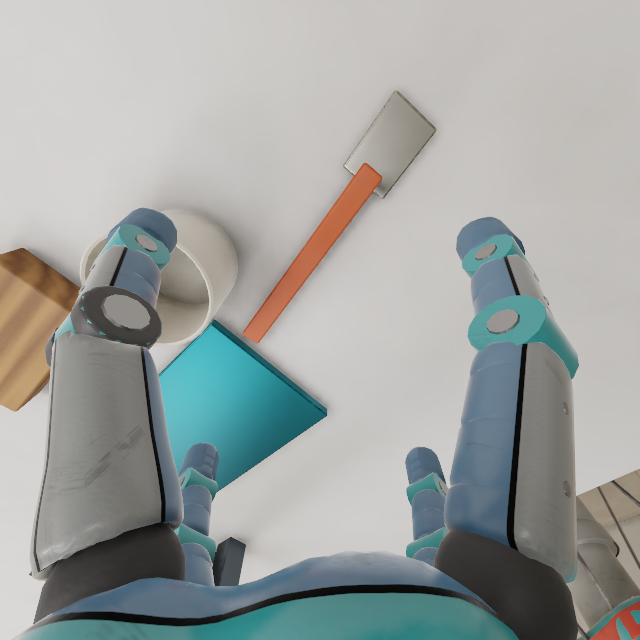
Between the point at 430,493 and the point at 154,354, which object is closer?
the point at 430,493

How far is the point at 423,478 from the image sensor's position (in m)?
0.13

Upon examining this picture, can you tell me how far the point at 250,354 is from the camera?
0.872 ft

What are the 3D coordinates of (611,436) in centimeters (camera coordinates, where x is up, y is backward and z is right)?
(-12.3, -32.6, 30.7)

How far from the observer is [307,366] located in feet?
0.93

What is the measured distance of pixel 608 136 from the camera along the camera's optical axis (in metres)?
0.20

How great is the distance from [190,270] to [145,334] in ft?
0.63

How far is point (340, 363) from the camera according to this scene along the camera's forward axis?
282 mm

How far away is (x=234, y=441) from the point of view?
31.4 cm

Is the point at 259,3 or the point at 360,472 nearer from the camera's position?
the point at 259,3

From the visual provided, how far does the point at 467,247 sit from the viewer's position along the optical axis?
0.09 metres

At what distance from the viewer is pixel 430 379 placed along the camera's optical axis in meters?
0.29

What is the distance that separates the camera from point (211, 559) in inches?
3.96

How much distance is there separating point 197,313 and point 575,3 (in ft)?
0.96

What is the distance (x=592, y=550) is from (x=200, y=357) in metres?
0.71

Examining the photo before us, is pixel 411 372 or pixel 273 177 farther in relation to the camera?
pixel 411 372

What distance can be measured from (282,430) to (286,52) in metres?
0.29

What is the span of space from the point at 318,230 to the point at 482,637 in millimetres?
213

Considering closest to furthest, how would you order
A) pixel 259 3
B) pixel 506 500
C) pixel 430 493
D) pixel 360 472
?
pixel 506 500, pixel 430 493, pixel 259 3, pixel 360 472

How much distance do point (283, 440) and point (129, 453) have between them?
28.9cm

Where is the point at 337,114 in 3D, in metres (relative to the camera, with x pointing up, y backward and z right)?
(0.128, -0.193, 0.011)

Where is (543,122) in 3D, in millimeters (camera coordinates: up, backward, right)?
(124, -195, 141)

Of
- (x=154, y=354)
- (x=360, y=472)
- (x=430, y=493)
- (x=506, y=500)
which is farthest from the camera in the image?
(x=360, y=472)
